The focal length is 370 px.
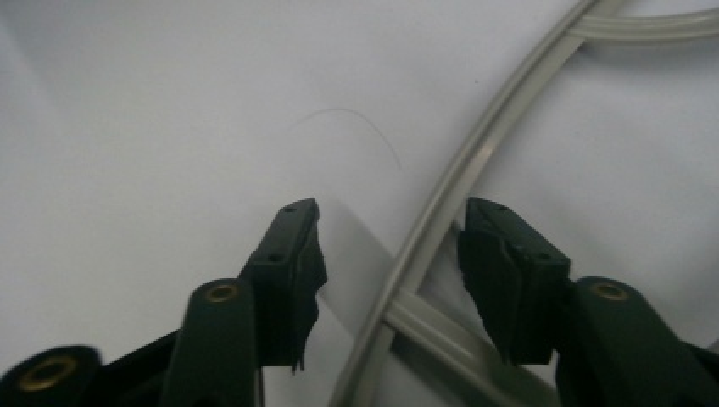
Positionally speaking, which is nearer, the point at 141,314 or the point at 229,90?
the point at 141,314

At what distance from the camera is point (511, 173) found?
118 mm

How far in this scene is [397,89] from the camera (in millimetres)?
131

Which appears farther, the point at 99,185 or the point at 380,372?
the point at 99,185

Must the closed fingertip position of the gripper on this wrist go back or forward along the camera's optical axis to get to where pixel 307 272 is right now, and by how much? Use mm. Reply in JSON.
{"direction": "back", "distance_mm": 32}

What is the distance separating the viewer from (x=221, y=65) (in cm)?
14.2

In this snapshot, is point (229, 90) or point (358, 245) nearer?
point (358, 245)

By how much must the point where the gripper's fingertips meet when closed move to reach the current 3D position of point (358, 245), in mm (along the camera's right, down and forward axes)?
(-9, 7, 5)

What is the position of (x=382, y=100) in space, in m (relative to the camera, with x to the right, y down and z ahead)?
(0.008, -0.036, 0.130)

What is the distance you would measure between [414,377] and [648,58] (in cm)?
13.1

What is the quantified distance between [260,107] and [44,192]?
0.085 m

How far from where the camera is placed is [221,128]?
0.439ft

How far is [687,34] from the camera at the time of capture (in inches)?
4.85

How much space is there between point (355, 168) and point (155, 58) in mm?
95

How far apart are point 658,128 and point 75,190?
0.201 meters

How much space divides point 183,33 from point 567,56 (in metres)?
0.146

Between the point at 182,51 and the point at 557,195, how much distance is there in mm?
147

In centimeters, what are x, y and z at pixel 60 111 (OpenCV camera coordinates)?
(-11.7, -3.6, 14.4)

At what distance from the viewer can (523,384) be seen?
81mm

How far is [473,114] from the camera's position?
0.125 metres

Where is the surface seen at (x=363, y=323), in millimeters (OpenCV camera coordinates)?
(1, 36, 110)

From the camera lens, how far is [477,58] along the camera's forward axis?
0.131 meters

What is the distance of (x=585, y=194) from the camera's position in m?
0.114

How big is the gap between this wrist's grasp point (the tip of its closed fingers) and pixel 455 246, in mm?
22

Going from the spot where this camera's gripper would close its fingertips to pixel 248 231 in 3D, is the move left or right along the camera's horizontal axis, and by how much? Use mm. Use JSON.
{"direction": "left", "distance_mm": 45}
